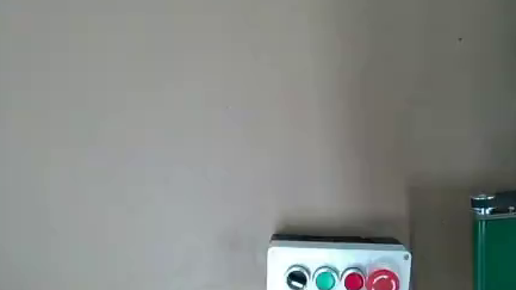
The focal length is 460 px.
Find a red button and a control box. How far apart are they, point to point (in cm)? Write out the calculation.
Red button: pixel (384, 285), depth ≈ 53.1 cm
Control box: pixel (319, 271), depth ≈ 54.1 cm
Gap across the image ≈ 7.5 cm
Depth gap = 54.1 - 53.1 = 1.0 cm
Straight-line distance = √(gap across the image² + depth gap²) = √(7.5² + 1.0²) = 7.6 cm
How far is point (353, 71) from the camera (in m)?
0.57
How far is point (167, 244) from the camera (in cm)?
60.8
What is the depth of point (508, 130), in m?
0.59
